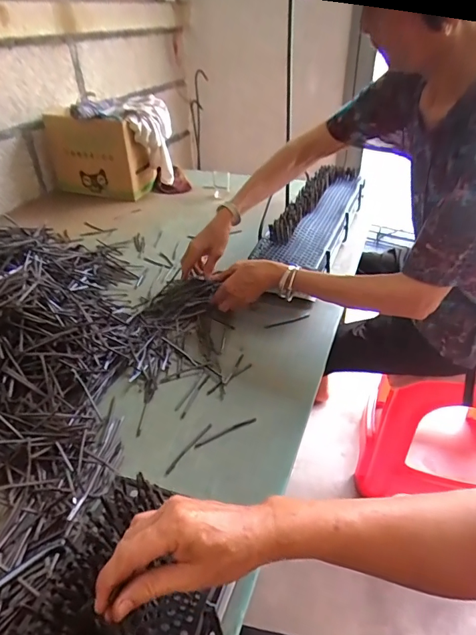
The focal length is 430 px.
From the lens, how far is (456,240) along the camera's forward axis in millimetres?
633

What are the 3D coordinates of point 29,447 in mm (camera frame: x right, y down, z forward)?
(-276, 172, 574)

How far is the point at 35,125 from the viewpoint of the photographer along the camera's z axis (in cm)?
139.3

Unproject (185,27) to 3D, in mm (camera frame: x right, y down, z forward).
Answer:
(-250, -1383, 2068)

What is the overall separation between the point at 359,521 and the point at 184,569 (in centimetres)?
13.9

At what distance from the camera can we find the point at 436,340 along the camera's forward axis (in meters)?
0.854

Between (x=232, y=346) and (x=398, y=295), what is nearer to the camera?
(x=398, y=295)

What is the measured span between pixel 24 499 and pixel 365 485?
95.9 centimetres

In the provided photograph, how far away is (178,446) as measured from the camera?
0.604 m

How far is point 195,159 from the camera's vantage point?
95.12 inches

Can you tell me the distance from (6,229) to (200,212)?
0.667m

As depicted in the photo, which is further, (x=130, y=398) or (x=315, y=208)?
(x=315, y=208)

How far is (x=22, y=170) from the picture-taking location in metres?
1.425

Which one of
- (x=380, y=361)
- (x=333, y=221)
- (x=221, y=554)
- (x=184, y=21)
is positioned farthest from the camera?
(x=184, y=21)

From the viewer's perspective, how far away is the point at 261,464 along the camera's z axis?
0.584 meters

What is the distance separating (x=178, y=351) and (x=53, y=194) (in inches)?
39.62

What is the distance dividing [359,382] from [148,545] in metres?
1.171

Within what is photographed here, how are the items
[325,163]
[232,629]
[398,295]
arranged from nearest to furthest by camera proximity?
[232,629] → [398,295] → [325,163]

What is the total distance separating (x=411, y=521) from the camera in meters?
0.342

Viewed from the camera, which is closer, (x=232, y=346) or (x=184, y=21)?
(x=232, y=346)

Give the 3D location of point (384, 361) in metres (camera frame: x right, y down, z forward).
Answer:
(0.310, 0.094, 0.922)

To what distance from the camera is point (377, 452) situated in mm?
1134

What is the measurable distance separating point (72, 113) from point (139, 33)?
2.432ft
